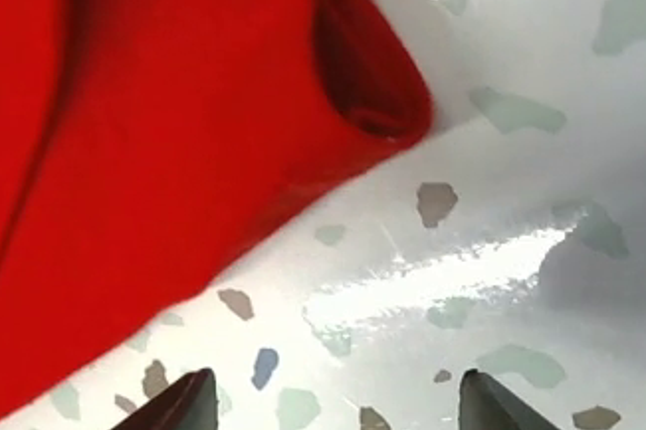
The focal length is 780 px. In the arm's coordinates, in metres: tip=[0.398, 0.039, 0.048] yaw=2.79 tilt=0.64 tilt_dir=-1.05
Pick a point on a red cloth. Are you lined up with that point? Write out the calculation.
Red cloth: at (16, 86)
Where the gripper would land if it went straight down: (418, 310)
Error right in the picture: about -0.115 m
Error up in the picture: about 0.040 m
Picture right, in the arm's axes = (cos(yaw), sin(yaw)) = (cos(2.79), sin(2.79)) = (-0.939, 0.344)
Picture up, in the arm's axes = (-sin(yaw), cos(yaw)) = (-0.344, -0.939)
Move = error right * picture right + error up * picture up = -0.115 * (-0.939, 0.344) + 0.040 * (-0.344, -0.939) = (0.094, -0.077) m
Goal = tip + move = (0.398, 0.039) + (0.094, -0.077) = (0.492, -0.038) m
Distance to move = sqrt(0.094^2 + (-0.077)^2) = 0.122 m
Lined up (within 0.02 m)? 0.122 >= 0.02, so no
